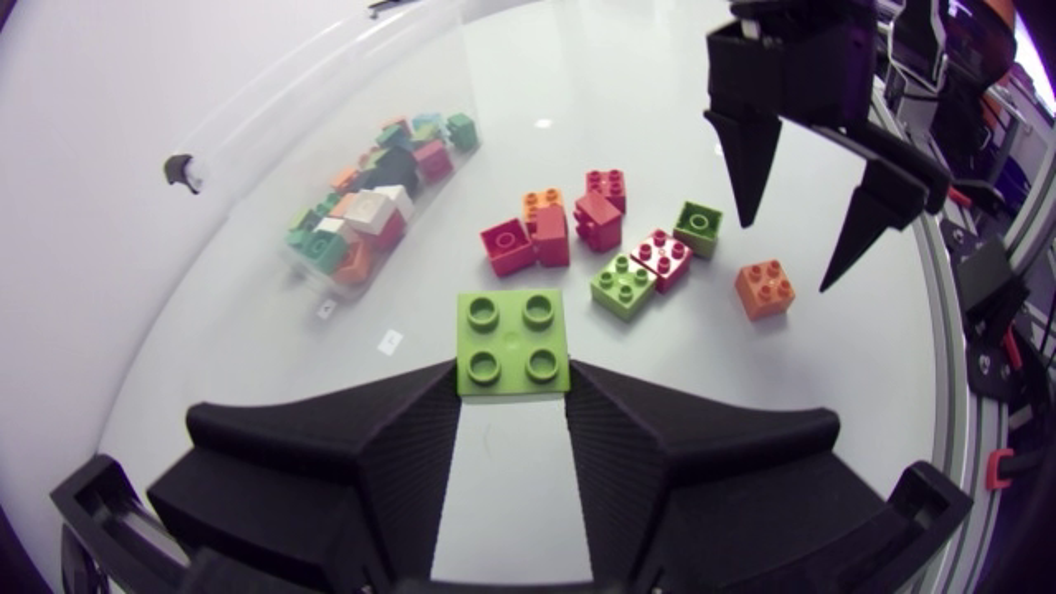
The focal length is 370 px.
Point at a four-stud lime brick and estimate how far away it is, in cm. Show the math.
Location: (510, 340)
Edges: (456, 344), (567, 341)
Span in the image = √((567 - 456)² + (344 - 341)²) = 111 px
Actual span ≈ 3.0 cm
Depth = focal length × actual span / span in the image = 370 × 3.0 / 111 = 10.0 cm
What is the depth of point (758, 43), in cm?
9.5
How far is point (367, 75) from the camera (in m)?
0.22
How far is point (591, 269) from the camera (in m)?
0.26
